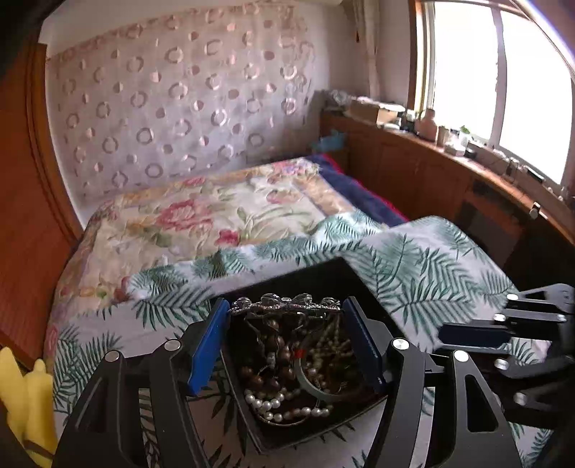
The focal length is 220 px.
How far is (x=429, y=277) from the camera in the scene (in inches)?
9.80

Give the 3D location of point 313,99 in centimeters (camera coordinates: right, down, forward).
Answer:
(24.6, -137.0, 175.0)

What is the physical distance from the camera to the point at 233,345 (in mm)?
165

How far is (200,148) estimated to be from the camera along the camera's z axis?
164.8 cm

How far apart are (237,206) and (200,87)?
123.6cm

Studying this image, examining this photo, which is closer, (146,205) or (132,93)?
(146,205)

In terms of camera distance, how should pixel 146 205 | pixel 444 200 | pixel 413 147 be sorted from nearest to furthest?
pixel 146 205 < pixel 444 200 < pixel 413 147

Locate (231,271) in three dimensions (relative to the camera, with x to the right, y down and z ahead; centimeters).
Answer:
(-15.6, 7.5, 60.5)

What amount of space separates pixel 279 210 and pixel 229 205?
227mm

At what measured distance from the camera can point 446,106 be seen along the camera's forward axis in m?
1.189

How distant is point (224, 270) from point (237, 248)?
0.337 feet

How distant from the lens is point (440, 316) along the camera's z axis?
0.668 ft

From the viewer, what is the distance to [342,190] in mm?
1044

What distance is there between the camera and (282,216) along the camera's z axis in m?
0.862

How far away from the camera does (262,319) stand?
6.38 inches

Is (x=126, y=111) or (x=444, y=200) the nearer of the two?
(x=444, y=200)

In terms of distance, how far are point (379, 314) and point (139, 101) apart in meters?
1.961
